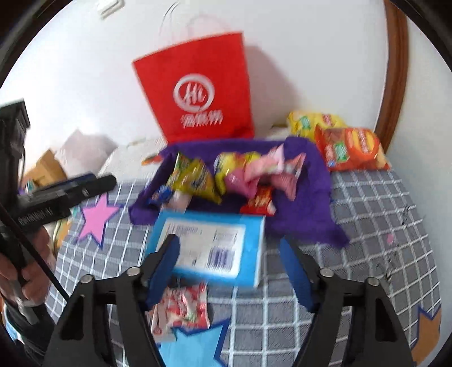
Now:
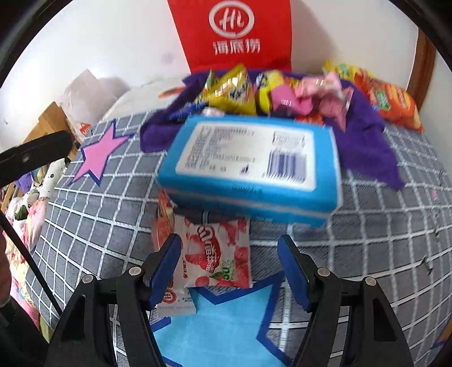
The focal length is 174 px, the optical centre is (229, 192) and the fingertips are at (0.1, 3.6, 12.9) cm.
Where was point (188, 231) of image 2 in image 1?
[166, 292]
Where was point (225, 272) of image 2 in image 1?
[191, 318]
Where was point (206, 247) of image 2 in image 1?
[178, 303]
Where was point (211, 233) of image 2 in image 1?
[180, 294]
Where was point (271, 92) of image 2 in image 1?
[225, 178]
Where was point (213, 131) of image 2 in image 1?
[176, 229]
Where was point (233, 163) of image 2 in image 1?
[188, 256]
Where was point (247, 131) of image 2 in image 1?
[198, 230]
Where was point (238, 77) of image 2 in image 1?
[196, 170]
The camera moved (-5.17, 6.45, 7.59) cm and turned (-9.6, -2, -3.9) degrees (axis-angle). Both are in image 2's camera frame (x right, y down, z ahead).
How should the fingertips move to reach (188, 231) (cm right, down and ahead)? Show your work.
In image 1: (166, 292)
Lens distortion: too large to triangulate
Depth by eye ≈ 14.9 cm
Right of the camera ≈ -3.7 cm
Down from the camera ≈ 3.5 cm
Offset = (right, down, depth) - fingertips = (-3.7, 3.5, 14.9) - (0.1, 3.6, 12.9) = (-3.8, -0.1, 2.0) cm
If I closed now, would that point be between the fingertips? no
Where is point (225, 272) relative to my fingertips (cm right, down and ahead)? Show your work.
In image 1: (191, 318)
Lens distortion: too large to triangulate
Depth by eye ≈ 13.8 cm
Right of the camera ≈ -0.3 cm
Down from the camera ≈ 6.9 cm
Offset = (right, down, depth) - fingertips = (-0.3, 6.9, 13.8) - (0.1, 3.6, 12.9) = (-0.4, 3.3, 0.9) cm
If I closed now, would that point be between the fingertips? no
